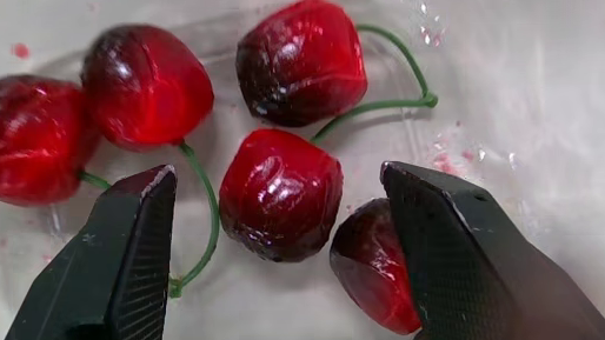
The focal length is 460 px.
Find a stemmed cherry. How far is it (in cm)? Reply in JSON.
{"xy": [304, 59], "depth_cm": 10.8}
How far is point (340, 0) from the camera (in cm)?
12.7
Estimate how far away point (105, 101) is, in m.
0.107
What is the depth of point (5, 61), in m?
0.124
